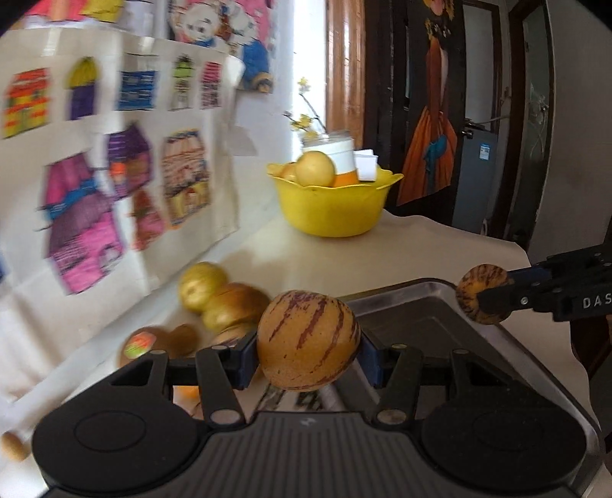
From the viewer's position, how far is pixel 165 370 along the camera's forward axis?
0.255 ft

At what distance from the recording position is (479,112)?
1709 mm

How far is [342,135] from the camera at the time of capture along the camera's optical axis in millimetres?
391

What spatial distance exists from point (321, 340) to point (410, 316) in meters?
0.20

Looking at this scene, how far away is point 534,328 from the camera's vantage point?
0.823 feet

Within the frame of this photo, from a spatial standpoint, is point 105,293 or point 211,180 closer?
point 105,293

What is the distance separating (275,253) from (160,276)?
17.8cm

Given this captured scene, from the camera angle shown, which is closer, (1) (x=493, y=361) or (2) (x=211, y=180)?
(1) (x=493, y=361)

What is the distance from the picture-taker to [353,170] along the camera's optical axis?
1.355 feet

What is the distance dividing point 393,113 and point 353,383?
28.11 inches

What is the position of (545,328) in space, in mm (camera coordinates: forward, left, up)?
(247, -286, -76)

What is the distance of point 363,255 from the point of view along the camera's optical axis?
0.41 meters

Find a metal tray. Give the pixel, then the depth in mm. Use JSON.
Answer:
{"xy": [413, 318], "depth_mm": 284}

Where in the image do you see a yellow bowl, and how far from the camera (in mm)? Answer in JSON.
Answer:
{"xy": [333, 202], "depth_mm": 381}

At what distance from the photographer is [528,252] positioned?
1.29 meters

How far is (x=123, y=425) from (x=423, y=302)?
31.3cm

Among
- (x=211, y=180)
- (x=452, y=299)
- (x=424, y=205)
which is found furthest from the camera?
(x=424, y=205)

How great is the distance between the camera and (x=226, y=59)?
278 mm

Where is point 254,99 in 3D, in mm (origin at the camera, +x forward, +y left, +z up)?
(381, 84, 258)

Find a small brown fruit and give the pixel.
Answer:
[13,446]
